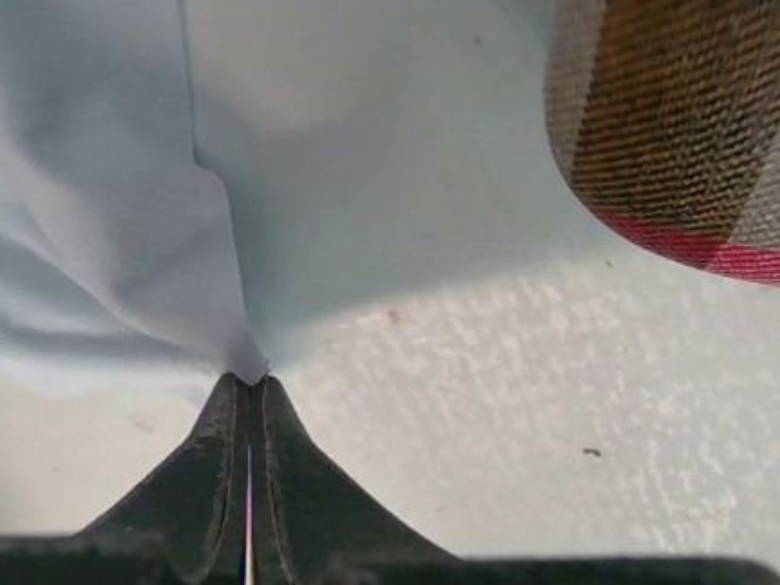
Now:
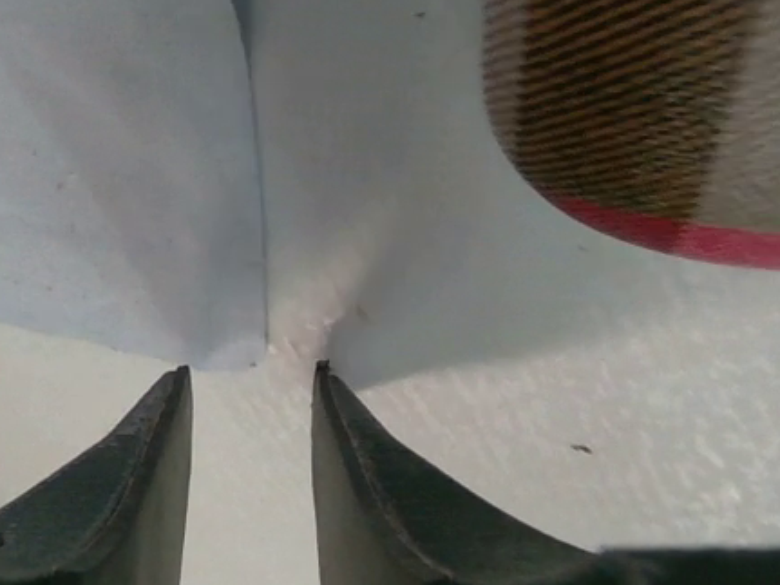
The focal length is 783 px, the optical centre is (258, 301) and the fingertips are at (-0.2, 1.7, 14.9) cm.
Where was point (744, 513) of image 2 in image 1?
[740, 519]
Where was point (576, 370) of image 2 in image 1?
[594, 377]
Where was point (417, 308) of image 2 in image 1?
[449, 312]
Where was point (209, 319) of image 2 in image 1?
[248, 314]
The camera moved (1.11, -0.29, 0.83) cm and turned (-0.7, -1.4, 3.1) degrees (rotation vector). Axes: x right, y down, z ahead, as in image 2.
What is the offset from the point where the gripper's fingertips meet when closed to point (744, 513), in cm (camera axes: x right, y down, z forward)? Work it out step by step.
Same point in image 1: (740, 519)
Lens distortion: small
Without the rotation = (740, 519) rotated by (0.7, 1.4, -3.1) degrees = (776, 485)
Disparity in x = 776 − 744 = 32 px
Pixels from centre = 776 − 258 = 518 px
Depth = (focal length × move right − pixels from centre × move ahead) ÷ disparity = (783 × 1.11 − 518 × 0.83) ÷ 32 = (869.13 − 429.94) ÷ 32 = 439.19 ÷ 32 = 13.7 cm
Right of the camera = (x − centre x) × depth ÷ focal length = (744 − 258) × 13.7 ÷ 783 = 8.5 cm
Down from the camera = (y − centre y) × depth ÷ focal length = (513 − 301) × 13.7 ÷ 783 = 3.7 cm
From the fingertips = (right, down, depth) − fingertips = (8.5, 3.7, 13.7) − (-0.2, 1.7, 14.9) = (8.7, 2.0, -1.2) cm
If I closed now, would that point be between the fingertips? no
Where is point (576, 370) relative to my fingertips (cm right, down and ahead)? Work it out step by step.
Same point in image 1: (594, 377)
Lens distortion: small
Without the rotation = (594, 377) rotated by (0.7, 1.4, -3.1) degrees = (620, 349)
Disparity in x = 620 − 576 = 44 px
Pixels from centre = 620 − 258 = 362 px
Depth = (focal length × move right − pixels from centre × move ahead) ÷ disparity = (783 × 1.11 − 362 × 0.83) ÷ 44 = (869.13 − 300.46) ÷ 44 = 568.67 ÷ 44 = 12.9 cm
Right of the camera = (x − centre x) × depth ÷ focal length = (576 − 258) × 12.9 ÷ 783 = 5.2 cm
Down from the camera = (y − centre y) × depth ÷ focal length = (370 − 301) × 12.9 ÷ 783 = 1.1 cm
From the fingertips = (right, down, depth) − fingertips = (5.2, 1.1, 12.9) − (-0.2, 1.7, 14.9) = (5.4, -0.6, -2.0) cm
If I closed now, would that point be between the fingertips? no
